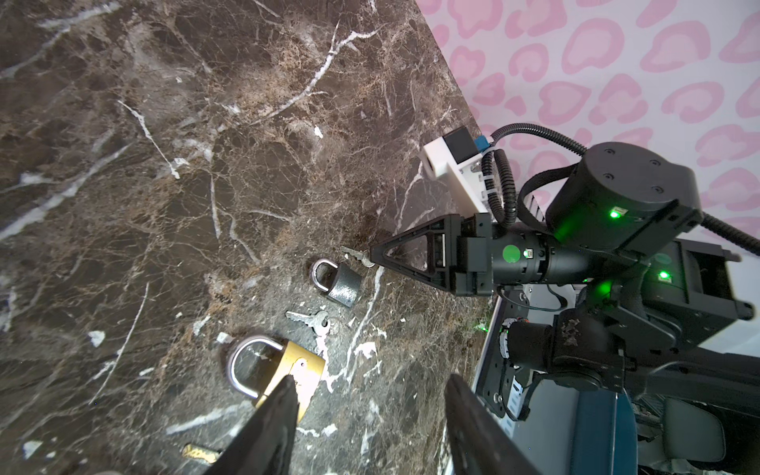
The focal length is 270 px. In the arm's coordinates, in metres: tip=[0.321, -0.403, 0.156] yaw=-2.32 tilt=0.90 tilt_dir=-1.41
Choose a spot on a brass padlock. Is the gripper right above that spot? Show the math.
Brass padlock: at (302, 363)
Going straight down, the gripper lands at: (257, 341)
Offset right in the picture ≈ 0.035 m
Offset up in the picture ≈ -0.018 m
Picture right, in the arm's axes = (cos(yaw), sin(yaw)) = (cos(-2.32), sin(-2.32)) = (-0.681, -0.732)
Picture up, in the arm's axes = (-sin(yaw), cos(yaw)) = (0.732, -0.681)
Move = offset right × picture right + offset up × picture up = 0.035 × (-0.681, -0.732) + (-0.018) × (0.732, -0.681) = (-0.037, -0.013) m
New position = tip + move = (0.321, -0.403) + (-0.037, -0.013) = (0.284, -0.416) m
Length of the move = √((-0.037)² + (-0.013)²) = 0.039 m
Lined up (within 0.02 m)? 0.039 ≥ 0.02, so no
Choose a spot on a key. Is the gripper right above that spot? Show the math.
Key: at (349, 251)
Going straight down, the gripper lands at: (257, 341)
Offset right in the picture ≈ 0.088 m
Offset up in the picture ≈ 0.072 m
Picture right, in the arm's axes = (cos(yaw), sin(yaw)) = (cos(-2.32), sin(-2.32)) = (-0.681, -0.732)
Picture up, in the arm's axes = (-sin(yaw), cos(yaw)) = (0.732, -0.681)
Move = offset right × picture right + offset up × picture up = 0.088 × (-0.681, -0.732) + 0.072 × (0.732, -0.681) = (-0.007, -0.113) m
New position = tip + move = (0.321, -0.403) + (-0.007, -0.113) = (0.314, -0.516) m
Length of the move = √((-0.007)² + (-0.113)²) = 0.113 m
Lined up (within 0.02 m)? 0.113 ≥ 0.02, so no
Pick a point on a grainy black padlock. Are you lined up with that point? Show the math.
Grainy black padlock: at (341, 289)
Going straight down, the gripper lands at: (257, 341)
Offset right in the picture ≈ 0.072 m
Offset up in the picture ≈ 0.036 m
Picture right, in the arm's axes = (cos(yaw), sin(yaw)) = (cos(-2.32), sin(-2.32)) = (-0.681, -0.732)
Picture up, in the arm's axes = (-sin(yaw), cos(yaw)) = (0.732, -0.681)
Move = offset right × picture right + offset up × picture up = 0.072 × (-0.681, -0.732) + 0.036 × (0.732, -0.681) = (-0.023, -0.077) m
New position = tip + move = (0.321, -0.403) + (-0.023, -0.077) = (0.298, -0.480) m
Length of the move = √((-0.023)² + (-0.077)²) = 0.080 m
Lined up (within 0.02 m)? 0.080 ≥ 0.02, so no
